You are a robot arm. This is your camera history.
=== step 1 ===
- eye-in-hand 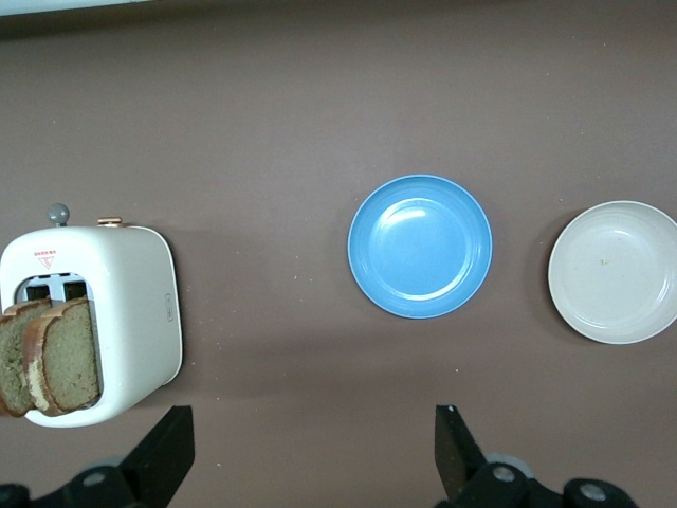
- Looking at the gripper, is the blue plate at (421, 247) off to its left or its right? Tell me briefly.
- Right, no doubt.
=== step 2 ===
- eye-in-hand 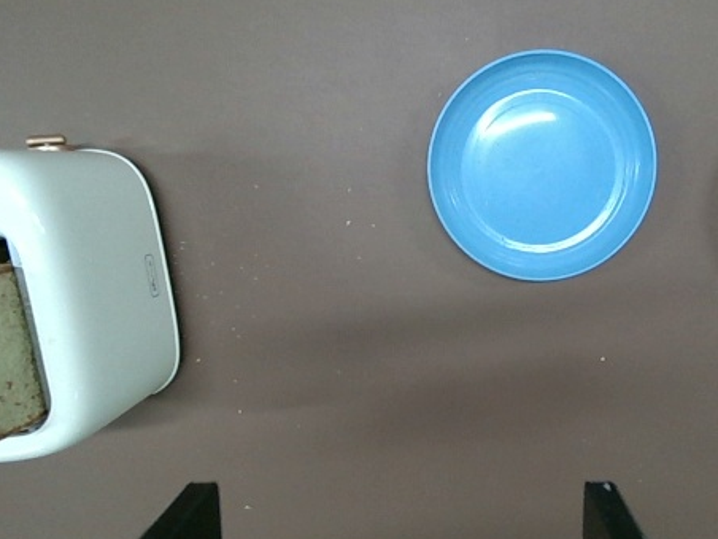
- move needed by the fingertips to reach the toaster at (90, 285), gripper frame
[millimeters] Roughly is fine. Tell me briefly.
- Move 249mm to the left, 20mm up and 284mm forward.
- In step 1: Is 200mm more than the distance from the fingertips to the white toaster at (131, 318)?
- no
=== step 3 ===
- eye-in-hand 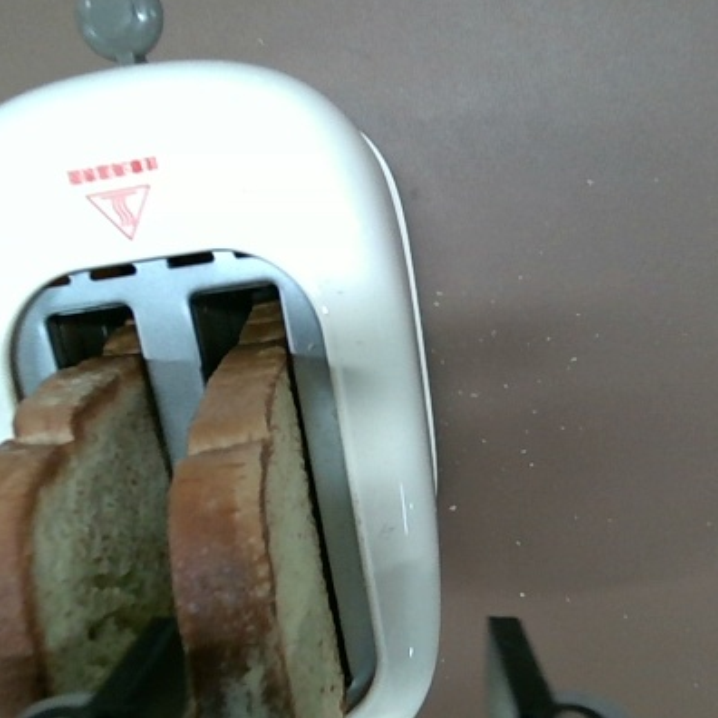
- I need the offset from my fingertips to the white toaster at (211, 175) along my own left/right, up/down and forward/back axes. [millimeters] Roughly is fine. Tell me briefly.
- Roughly 33mm to the left, 113mm up and 26mm forward.
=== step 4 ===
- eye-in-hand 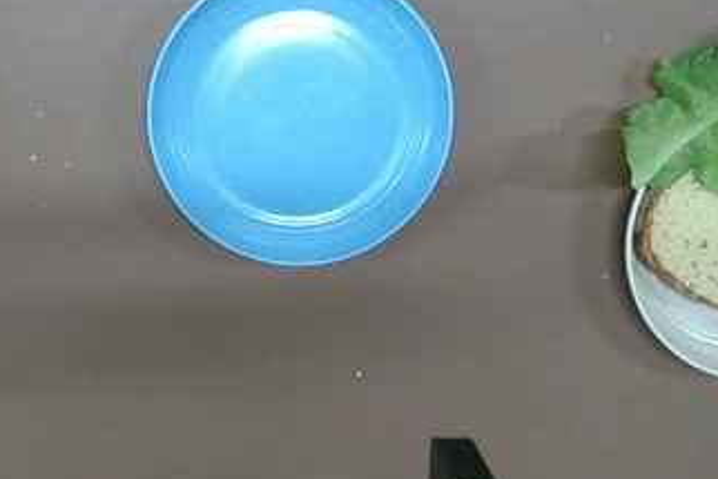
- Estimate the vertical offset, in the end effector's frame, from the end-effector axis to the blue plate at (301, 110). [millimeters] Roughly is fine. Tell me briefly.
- Looks like 38mm up.
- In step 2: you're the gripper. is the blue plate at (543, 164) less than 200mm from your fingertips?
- no
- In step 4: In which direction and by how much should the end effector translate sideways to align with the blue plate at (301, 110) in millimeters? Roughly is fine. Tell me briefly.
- 56mm to the right, roughly.
